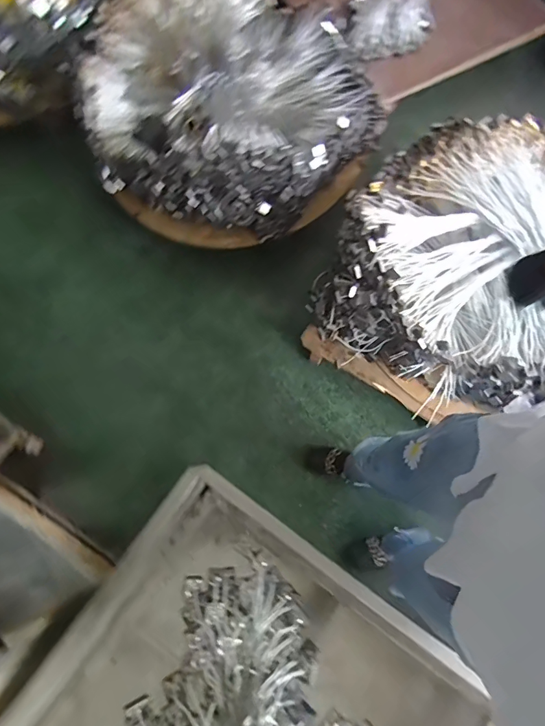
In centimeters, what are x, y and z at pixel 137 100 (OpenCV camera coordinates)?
(-45.8, -88.7, 139.6)

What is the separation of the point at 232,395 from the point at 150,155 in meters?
0.802

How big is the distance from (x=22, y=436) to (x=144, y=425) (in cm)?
38.8

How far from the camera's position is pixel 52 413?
4.677 ft

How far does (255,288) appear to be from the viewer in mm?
1620

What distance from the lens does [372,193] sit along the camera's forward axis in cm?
124.7

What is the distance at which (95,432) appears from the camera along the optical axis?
4.738 feet

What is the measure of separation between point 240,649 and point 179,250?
55.05 inches

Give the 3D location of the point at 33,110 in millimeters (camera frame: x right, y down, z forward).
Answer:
(-1003, -1058, 1720)

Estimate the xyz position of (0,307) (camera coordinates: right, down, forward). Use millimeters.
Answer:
(-1063, -216, 1589)

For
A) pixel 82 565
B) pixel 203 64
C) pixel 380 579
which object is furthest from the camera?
pixel 203 64

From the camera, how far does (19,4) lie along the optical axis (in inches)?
56.17

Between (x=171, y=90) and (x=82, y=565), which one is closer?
(x=82, y=565)

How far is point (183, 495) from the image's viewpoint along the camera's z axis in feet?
3.013

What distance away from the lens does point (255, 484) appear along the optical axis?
135.8 centimetres

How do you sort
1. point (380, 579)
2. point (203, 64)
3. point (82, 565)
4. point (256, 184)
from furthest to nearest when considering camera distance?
point (203, 64) → point (256, 184) → point (380, 579) → point (82, 565)

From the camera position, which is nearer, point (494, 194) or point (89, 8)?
point (494, 194)

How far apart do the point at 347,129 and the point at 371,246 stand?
0.519 meters

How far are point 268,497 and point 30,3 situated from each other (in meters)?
1.882

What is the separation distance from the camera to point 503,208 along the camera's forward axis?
4.000 feet

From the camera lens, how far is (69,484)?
134.6 centimetres

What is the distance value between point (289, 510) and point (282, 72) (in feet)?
5.135

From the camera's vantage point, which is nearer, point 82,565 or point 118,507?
point 82,565
